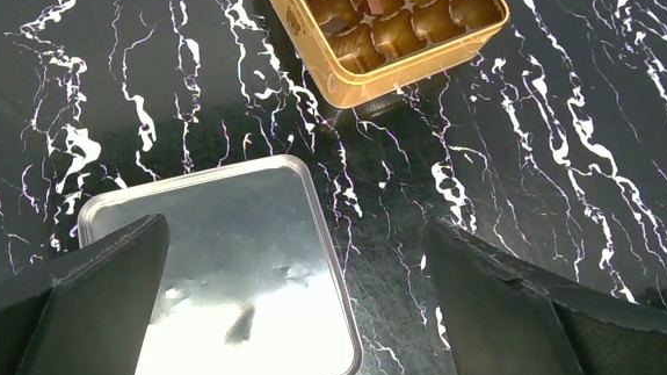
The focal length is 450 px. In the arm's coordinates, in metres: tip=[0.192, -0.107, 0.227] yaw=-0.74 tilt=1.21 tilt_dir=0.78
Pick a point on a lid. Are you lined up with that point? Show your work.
Lid: at (252, 331)
Spot straight below the gripper: (256, 290)
Gap right in the image: about -0.001 m
Gap up in the image: about -0.031 m
Image right, in the arm's axes = (cos(yaw), sin(yaw)) = (cos(-0.74), sin(-0.74)) = (0.738, -0.674)
Image up, in the arm's axes = (-sin(yaw), cos(yaw)) = (0.674, 0.738)
Move = gap right * image right + gap up * image up = -0.001 * (0.738, -0.674) + (-0.031) * (0.674, 0.738) = (-0.022, -0.022) m
New position = tip + move = (0.192, -0.107) + (-0.022, -0.022) = (0.170, -0.129) m
Length of the move = sqrt((-0.022)^2 + (-0.022)^2) = 0.031 m
Lined up (within 0.02 m)? 0.031 >= 0.02, so no
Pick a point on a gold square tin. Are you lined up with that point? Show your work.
Gold square tin: at (382, 12)
Spot straight below the gripper: (256, 290)
Gap right in the image: about 0.101 m
Gap up in the image: about 0.247 m
Image right, in the arm's axes = (cos(yaw), sin(yaw)) = (cos(-0.74), sin(-0.74)) = (0.738, -0.674)
Image up, in the arm's axes = (-sin(yaw), cos(yaw)) = (0.674, 0.738)
Move = gap right * image right + gap up * image up = 0.101 * (0.738, -0.674) + 0.247 * (0.674, 0.738) = (0.241, 0.114) m
New position = tip + move = (0.192, -0.107) + (0.241, 0.114) = (0.433, 0.007) m
Length of the move = sqrt(0.241^2 + 0.114^2) = 0.267 m
Lined up (within 0.02 m)? 0.267 >= 0.02, so no
